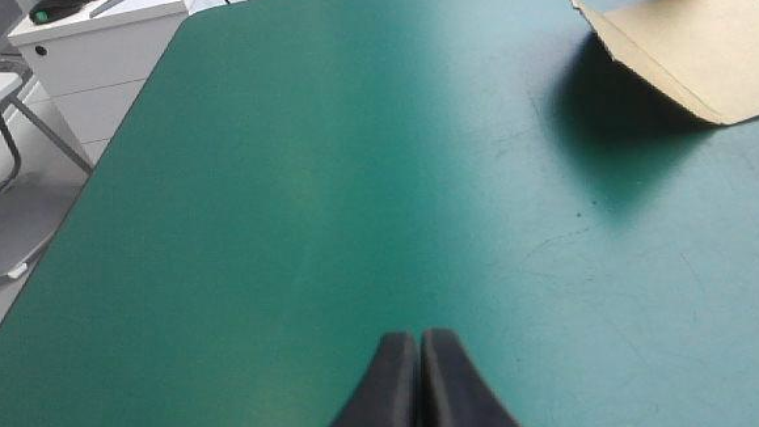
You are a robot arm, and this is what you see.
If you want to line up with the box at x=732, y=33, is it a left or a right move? Right
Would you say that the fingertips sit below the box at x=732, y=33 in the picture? Yes
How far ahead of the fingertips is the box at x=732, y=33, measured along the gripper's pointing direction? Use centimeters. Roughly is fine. About 38 centimeters
